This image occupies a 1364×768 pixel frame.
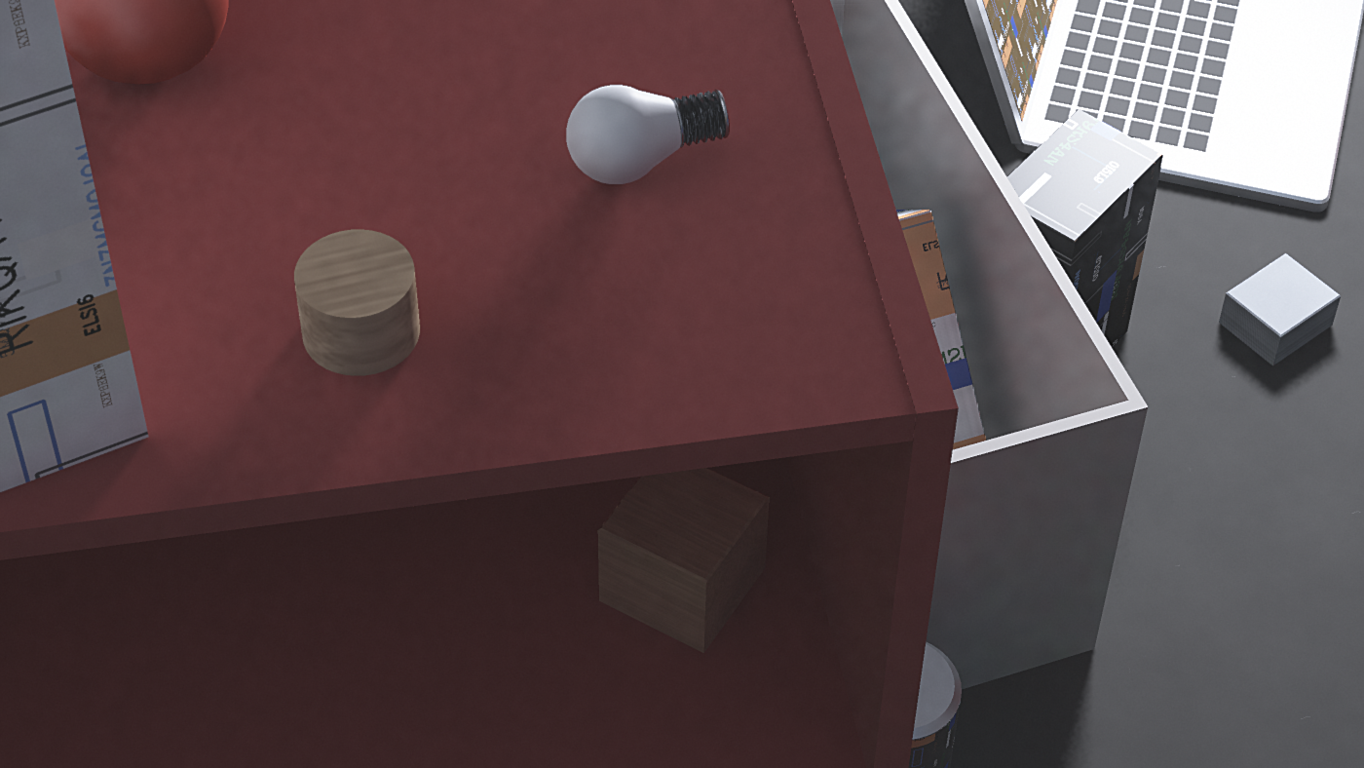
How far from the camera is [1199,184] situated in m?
1.830

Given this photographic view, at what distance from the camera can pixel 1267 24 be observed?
1924 millimetres

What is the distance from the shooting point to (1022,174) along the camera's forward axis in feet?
5.302

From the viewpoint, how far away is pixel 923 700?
142.1 centimetres

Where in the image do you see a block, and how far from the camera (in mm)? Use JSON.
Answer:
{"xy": [1279, 309], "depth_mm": 1726}

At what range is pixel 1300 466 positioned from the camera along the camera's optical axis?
1.682 meters

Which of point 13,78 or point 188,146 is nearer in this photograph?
point 13,78

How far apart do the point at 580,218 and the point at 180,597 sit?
0.268 metres

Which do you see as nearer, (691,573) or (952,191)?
(691,573)

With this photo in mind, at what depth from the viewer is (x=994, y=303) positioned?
1.581 meters

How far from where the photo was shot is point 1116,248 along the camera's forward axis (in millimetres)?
1647

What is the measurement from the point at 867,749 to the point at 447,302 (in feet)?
0.834

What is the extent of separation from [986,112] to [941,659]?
21.97 inches

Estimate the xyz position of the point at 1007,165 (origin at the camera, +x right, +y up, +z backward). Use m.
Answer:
(0.220, 0.148, -1.848)

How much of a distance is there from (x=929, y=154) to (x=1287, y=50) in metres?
0.410

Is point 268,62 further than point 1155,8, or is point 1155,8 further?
point 1155,8

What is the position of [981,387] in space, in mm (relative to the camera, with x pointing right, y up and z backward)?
(180, -2, -1638)

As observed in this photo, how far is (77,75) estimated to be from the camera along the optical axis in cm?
94.0
